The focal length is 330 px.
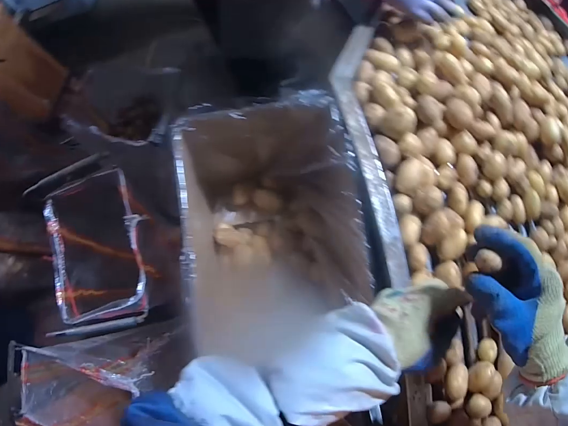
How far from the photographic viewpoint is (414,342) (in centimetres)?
29.9

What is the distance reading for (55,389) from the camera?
1.883ft

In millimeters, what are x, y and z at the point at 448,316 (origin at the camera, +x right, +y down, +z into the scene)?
(180, 104, 309)

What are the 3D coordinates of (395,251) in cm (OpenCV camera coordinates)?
(14.3, 4.6, 40.4)

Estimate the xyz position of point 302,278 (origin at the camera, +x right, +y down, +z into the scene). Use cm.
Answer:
(3.8, 12.9, 65.1)

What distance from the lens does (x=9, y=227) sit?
2.610ft

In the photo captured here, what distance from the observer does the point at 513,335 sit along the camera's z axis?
0.730 feet

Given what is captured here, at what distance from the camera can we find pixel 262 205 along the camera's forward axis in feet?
2.286

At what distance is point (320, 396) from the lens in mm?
267

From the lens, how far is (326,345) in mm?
292

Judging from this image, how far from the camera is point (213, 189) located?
0.630 metres

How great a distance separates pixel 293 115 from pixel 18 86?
0.962 meters

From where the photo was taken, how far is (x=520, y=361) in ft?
0.721
